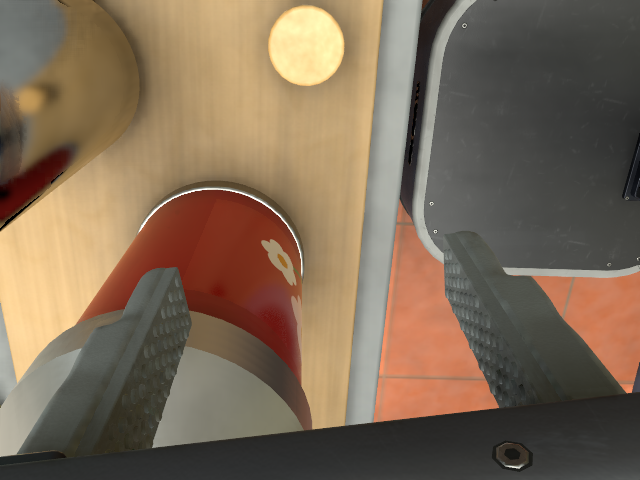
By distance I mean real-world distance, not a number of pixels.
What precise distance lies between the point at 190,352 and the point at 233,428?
2.9 cm

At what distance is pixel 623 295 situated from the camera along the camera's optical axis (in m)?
1.273

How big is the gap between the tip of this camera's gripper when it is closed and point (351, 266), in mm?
222

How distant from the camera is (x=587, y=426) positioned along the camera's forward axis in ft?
0.230

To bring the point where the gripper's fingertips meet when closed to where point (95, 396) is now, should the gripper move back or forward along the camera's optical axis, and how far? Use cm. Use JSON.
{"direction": "back", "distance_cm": 5.6}

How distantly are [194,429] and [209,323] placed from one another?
39 mm

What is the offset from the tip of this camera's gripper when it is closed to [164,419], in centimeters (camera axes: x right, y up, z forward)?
(-4.8, -4.6, 1.5)

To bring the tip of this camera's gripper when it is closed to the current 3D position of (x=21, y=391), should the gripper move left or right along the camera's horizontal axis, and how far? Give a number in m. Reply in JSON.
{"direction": "left", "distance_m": 0.101}

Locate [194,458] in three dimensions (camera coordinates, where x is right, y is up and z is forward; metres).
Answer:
(-0.016, -0.029, 0.073)

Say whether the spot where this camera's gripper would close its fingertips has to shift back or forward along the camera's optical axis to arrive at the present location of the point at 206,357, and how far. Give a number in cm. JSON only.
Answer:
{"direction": "forward", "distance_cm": 2.5}

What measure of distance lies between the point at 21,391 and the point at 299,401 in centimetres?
9.7

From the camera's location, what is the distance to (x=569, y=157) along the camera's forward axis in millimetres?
875

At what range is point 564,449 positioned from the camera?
0.220ft

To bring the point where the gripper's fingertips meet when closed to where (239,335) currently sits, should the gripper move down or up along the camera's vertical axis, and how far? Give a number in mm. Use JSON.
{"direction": "down", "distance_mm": 24}

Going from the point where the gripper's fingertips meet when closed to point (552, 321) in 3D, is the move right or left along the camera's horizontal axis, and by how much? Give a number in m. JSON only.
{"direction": "right", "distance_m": 0.049}

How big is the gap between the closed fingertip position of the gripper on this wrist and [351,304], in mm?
237

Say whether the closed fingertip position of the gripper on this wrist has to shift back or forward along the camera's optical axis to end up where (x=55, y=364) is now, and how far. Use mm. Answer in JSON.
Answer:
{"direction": "forward", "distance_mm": 24}

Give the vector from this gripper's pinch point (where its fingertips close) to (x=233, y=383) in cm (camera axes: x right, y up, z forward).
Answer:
(-2.8, -3.7, 2.6)

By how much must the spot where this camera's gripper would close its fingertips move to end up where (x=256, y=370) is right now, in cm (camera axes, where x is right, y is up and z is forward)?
(-2.1, -3.4, 3.3)

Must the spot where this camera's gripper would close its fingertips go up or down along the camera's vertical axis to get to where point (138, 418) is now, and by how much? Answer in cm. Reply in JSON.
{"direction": "down", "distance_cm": 2.6}
